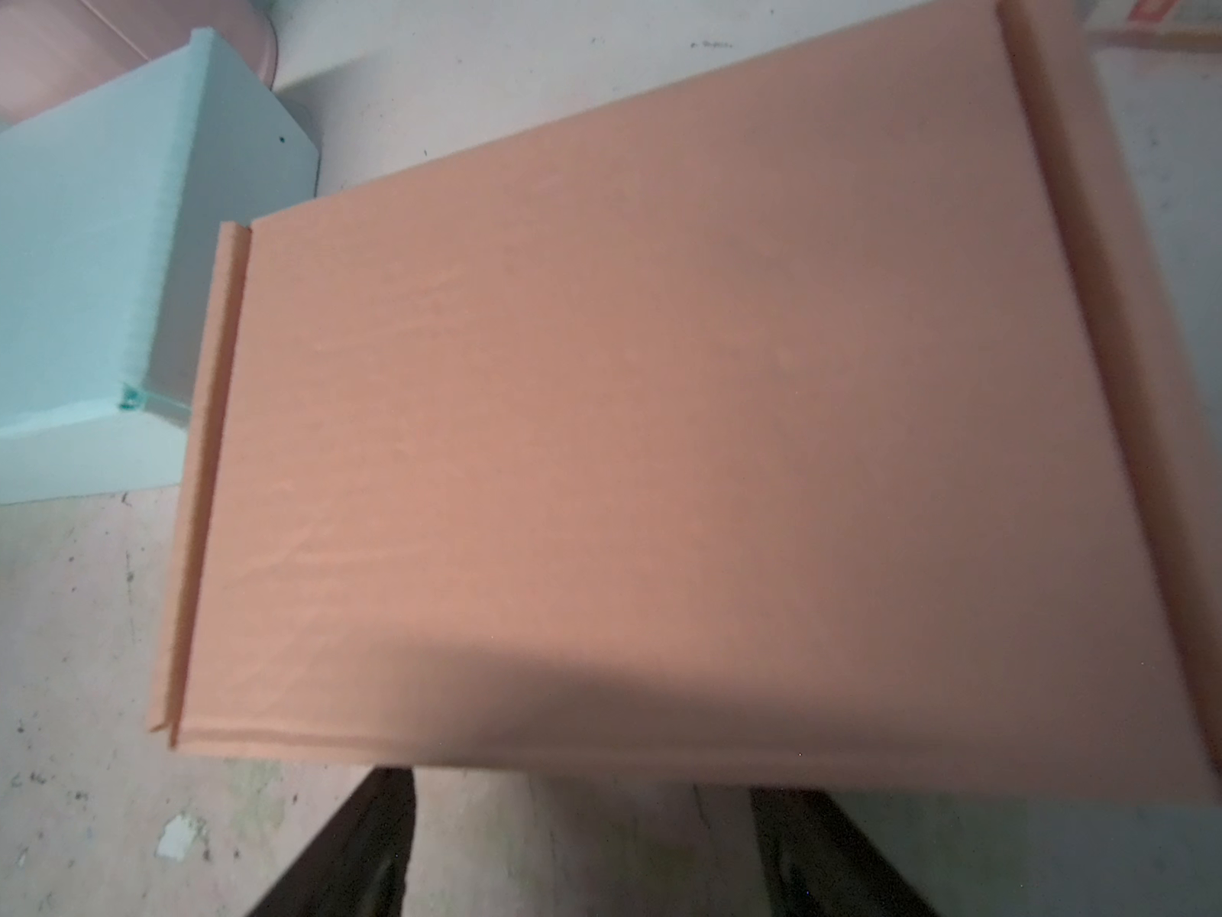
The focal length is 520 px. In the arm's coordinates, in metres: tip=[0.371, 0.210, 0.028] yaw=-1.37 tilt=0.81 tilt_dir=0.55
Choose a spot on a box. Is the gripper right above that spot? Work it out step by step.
Box: pixel (622, 413)
Spot straight below the gripper: (596, 757)
Offset right in the image ≈ 0.017 m
Offset up in the image ≈ 0.055 m
Image right, in the arm's axes = (cos(yaw), sin(yaw)) = (cos(-1.37), sin(-1.37)) = (0.199, -0.980)
Image up, in the arm's axes = (-sin(yaw), cos(yaw)) = (0.980, 0.199)
Move = offset right * image right + offset up * image up = 0.017 * (0.199, -0.980) + 0.055 * (0.980, 0.199) = (0.057, -0.006) m
New position = tip + move = (0.371, 0.210) + (0.057, -0.006) = (0.428, 0.204) m
Distance to move = sqrt(0.057^2 + (-0.006)^2) = 0.057 m
Lined up (within 0.02 m)? 0.057 >= 0.02, so no
